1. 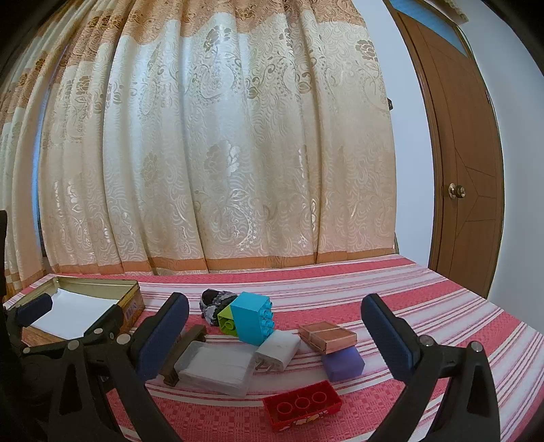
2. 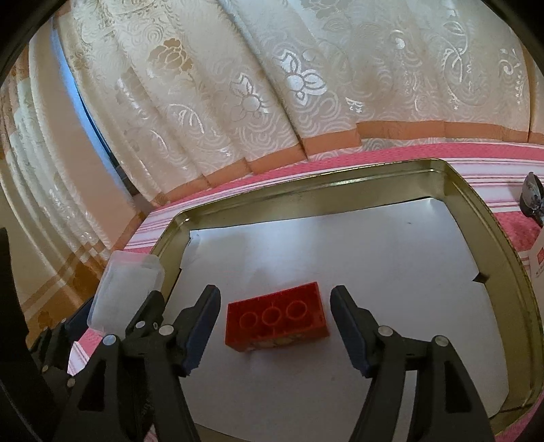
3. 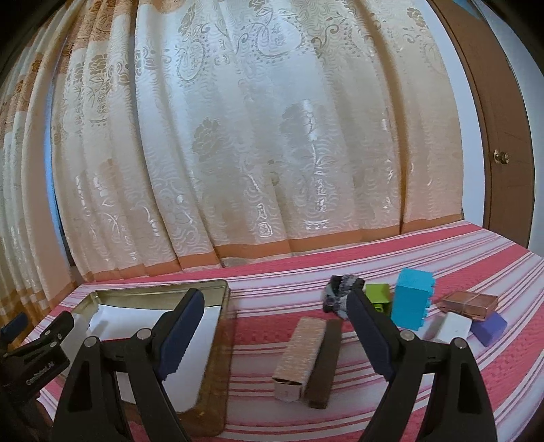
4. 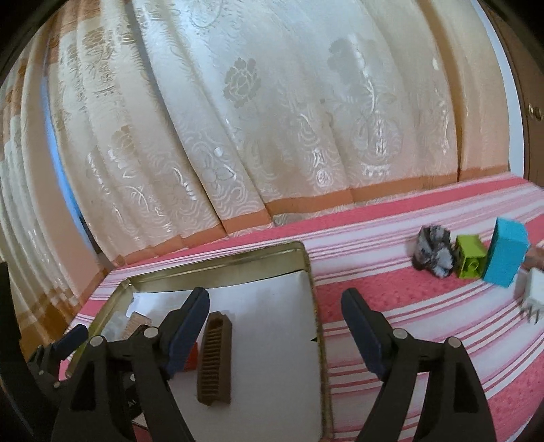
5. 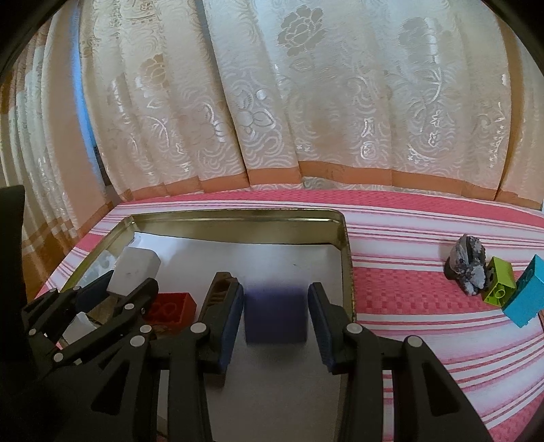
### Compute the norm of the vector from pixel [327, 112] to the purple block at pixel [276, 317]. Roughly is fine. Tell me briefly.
Around 28 centimeters, point to point.

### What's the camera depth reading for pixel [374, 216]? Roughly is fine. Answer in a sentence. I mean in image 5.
I'd estimate 26 centimeters.

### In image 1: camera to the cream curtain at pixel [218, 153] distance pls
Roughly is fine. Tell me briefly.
About 42 centimeters from the camera.

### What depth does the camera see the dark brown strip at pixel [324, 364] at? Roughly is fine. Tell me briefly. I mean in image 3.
15 centimeters.

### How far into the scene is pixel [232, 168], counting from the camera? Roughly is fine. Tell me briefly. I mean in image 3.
Somewhere near 37 centimeters.

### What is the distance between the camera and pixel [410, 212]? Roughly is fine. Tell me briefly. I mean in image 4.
29 centimeters.

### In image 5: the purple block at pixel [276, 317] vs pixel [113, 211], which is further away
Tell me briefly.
Farther: pixel [113, 211]

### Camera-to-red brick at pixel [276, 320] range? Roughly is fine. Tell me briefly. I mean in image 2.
Roughly 12 centimeters.

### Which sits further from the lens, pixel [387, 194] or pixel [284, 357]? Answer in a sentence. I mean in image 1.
Pixel [387, 194] sits farther back.

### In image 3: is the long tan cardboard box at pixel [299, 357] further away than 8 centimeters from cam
yes

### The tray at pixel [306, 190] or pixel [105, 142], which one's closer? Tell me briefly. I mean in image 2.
The tray at pixel [306, 190], I think.

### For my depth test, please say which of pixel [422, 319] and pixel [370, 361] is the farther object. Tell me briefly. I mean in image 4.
Pixel [422, 319], by depth.

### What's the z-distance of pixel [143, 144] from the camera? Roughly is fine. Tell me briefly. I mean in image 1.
Maybe 41 centimeters.

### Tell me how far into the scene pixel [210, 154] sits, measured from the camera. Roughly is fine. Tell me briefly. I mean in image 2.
About 34 centimeters from the camera.

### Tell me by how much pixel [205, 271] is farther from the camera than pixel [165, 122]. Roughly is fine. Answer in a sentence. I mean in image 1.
It's 11 centimeters farther away.

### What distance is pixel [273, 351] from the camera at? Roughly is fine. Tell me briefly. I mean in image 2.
Estimated at 12 centimeters.

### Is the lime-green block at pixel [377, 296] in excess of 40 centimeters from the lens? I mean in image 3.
no

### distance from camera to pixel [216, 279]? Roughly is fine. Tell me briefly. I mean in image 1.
Looks like 45 centimeters.

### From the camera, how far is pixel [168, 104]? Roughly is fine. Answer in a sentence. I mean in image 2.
It's 26 centimeters away.

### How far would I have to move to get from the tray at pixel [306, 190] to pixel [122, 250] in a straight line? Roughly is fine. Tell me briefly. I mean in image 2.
Estimated: 41 centimeters.

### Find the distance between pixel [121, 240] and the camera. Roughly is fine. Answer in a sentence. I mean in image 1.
Pixel [121, 240] sits about 42 centimeters away.

